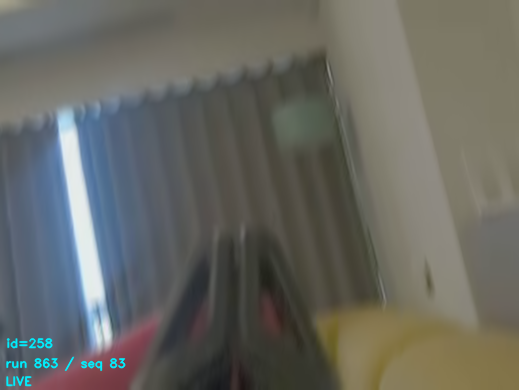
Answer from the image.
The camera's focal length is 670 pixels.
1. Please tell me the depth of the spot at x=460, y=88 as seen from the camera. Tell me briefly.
Roughly 1.73 m from the viewpoint.
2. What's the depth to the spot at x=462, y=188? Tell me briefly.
It's 1.69 m away.
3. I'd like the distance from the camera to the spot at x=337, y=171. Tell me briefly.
Depth: 3.75 m.
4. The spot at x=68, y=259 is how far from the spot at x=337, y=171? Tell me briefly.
About 1.61 m apart.
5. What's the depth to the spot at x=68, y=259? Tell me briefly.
Somewhere near 3.76 m.
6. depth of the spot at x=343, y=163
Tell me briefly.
It's about 3.75 m away.
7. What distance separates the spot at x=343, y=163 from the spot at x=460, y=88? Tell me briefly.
Around 2.03 m.
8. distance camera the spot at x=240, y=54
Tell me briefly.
The camera is 3.84 m from the spot at x=240, y=54.
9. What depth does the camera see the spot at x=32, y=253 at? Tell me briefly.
It's 3.78 m away.
